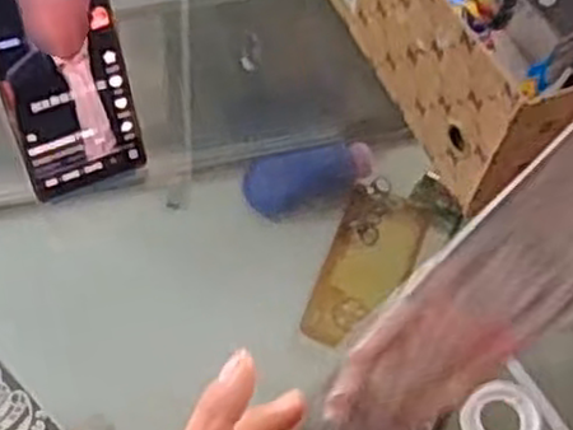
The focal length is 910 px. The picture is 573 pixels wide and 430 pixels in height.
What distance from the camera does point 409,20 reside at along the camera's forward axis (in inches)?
21.72

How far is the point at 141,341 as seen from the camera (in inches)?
33.28

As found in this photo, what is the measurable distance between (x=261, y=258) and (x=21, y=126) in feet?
1.148

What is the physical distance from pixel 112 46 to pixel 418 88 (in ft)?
0.602

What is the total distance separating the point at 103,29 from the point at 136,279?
1.185ft

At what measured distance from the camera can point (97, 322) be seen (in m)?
0.836

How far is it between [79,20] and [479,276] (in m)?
0.287

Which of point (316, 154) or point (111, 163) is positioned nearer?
point (111, 163)

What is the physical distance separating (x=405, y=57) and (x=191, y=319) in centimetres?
36.6

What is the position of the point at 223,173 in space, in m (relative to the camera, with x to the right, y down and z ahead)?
(-0.057, -0.035, 0.818)

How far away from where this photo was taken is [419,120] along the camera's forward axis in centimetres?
58.7

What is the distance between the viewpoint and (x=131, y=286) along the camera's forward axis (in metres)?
0.833

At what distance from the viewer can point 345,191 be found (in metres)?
0.825

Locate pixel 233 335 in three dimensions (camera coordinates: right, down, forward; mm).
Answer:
(-50, 113, 848)

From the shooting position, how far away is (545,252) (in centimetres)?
29.8

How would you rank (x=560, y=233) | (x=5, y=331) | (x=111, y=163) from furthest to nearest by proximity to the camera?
1. (x=5, y=331)
2. (x=111, y=163)
3. (x=560, y=233)

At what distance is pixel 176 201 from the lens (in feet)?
2.682

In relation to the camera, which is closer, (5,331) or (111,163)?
(111,163)

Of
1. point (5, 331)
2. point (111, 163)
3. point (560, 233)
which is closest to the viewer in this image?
point (560, 233)

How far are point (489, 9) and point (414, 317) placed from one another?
28.9 centimetres

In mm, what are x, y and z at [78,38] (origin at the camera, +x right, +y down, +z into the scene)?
(-115, -95, 506)

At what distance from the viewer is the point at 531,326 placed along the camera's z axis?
310 mm
